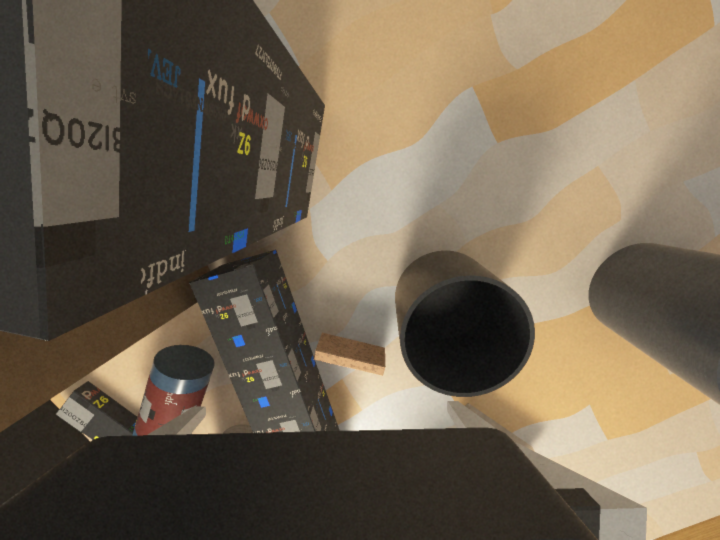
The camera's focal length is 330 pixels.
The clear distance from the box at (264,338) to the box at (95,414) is 14.4cm.
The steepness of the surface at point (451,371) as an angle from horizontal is 90 degrees.
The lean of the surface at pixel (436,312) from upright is 90 degrees.
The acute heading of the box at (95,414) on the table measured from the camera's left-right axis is 42 degrees.
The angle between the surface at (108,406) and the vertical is 0 degrees.
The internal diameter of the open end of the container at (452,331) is 8.2cm.
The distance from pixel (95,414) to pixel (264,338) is 22.7cm.
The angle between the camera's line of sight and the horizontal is 75 degrees.
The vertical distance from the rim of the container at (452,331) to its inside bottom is 8.3cm.
